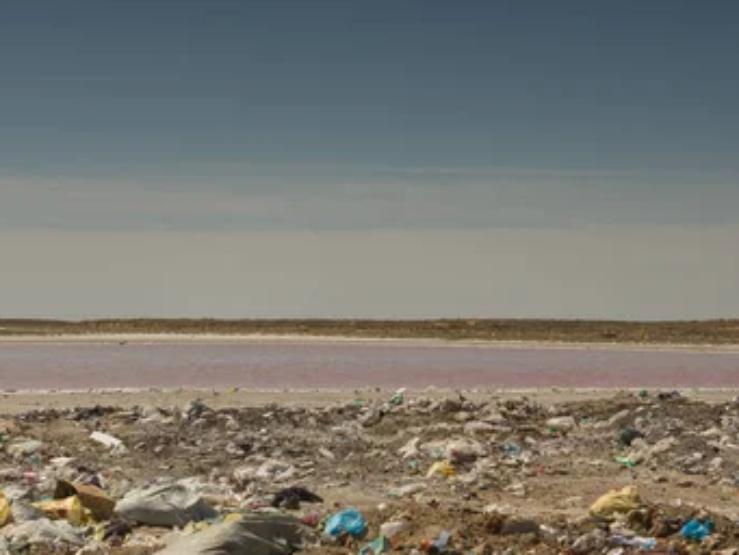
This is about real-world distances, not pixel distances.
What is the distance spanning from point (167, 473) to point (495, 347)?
2908cm

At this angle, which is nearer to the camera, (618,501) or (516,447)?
(618,501)

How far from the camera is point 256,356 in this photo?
37800 millimetres

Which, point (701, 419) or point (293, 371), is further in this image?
point (293, 371)

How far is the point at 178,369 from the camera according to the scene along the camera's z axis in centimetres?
3193

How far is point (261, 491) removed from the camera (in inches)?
529

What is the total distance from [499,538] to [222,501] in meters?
3.22

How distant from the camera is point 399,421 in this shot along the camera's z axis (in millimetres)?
18979

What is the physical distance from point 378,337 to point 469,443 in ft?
115

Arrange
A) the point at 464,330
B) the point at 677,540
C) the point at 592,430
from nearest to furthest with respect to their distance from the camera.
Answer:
1. the point at 677,540
2. the point at 592,430
3. the point at 464,330

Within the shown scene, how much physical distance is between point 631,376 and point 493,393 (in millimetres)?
6997

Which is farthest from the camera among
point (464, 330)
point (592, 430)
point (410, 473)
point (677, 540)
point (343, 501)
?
point (464, 330)

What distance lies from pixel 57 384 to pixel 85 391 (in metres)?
2.13

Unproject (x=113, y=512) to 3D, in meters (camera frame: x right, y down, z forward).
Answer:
(-2.30, 2.12, 11.41)

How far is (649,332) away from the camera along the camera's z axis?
54.5 meters

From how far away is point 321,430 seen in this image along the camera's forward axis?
18.6 m

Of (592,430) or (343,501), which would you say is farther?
(592,430)

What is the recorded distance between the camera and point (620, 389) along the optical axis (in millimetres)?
25982

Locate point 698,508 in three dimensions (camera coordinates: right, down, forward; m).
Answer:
(3.14, 2.20, 11.83)

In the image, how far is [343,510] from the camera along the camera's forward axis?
11425 millimetres

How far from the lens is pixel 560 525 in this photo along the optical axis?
428 inches

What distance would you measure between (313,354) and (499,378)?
11093 mm

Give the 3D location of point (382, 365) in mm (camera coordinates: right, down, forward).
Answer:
(365, 2414, 34348)
